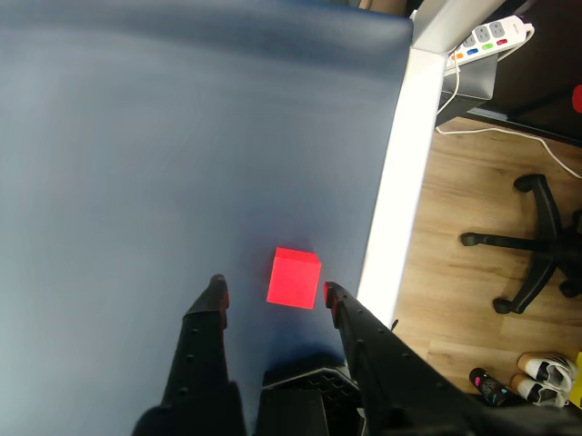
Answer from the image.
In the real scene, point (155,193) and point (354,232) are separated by 19 centimetres, point to point.
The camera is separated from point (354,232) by 21 centimetres.
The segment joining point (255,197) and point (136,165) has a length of 11 centimetres.
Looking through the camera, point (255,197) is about 21 centimetres away.
